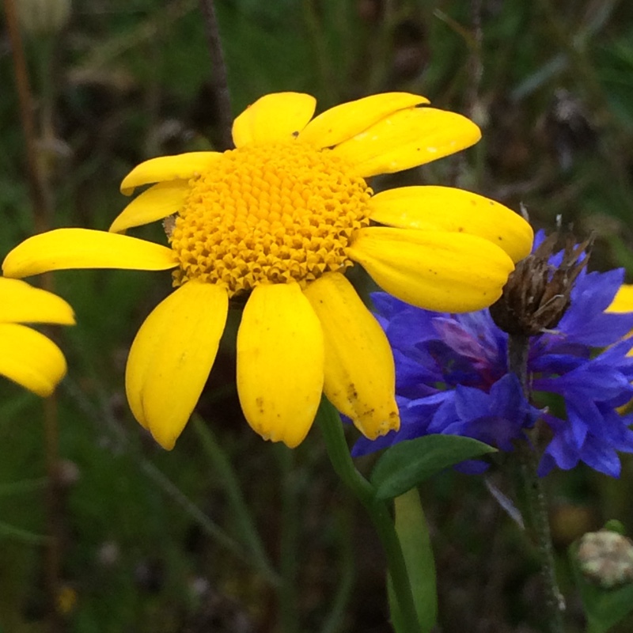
The object referred to as the yellow disc florets is roughly 2 cm long.
The camera sees the yellow petal located at (280, 362) at a depth of 11 cm.
